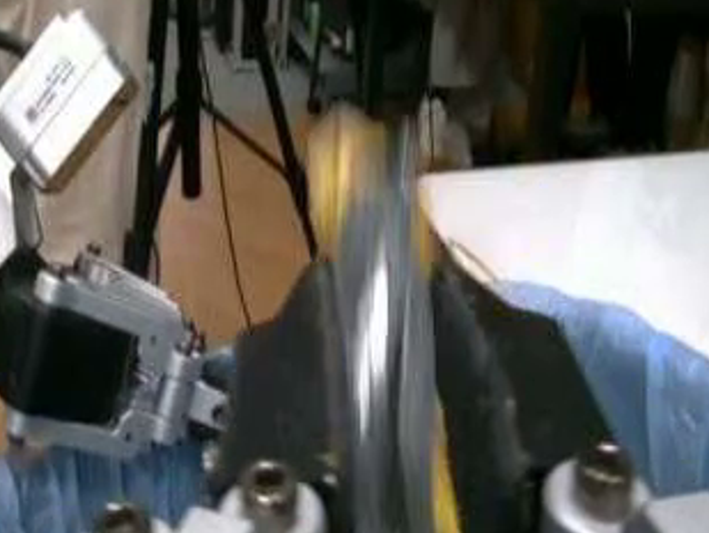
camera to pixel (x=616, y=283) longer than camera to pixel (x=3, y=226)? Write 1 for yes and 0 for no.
1
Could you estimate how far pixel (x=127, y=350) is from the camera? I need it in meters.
0.262 meters
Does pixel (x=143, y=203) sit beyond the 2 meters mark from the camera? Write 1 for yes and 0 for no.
0
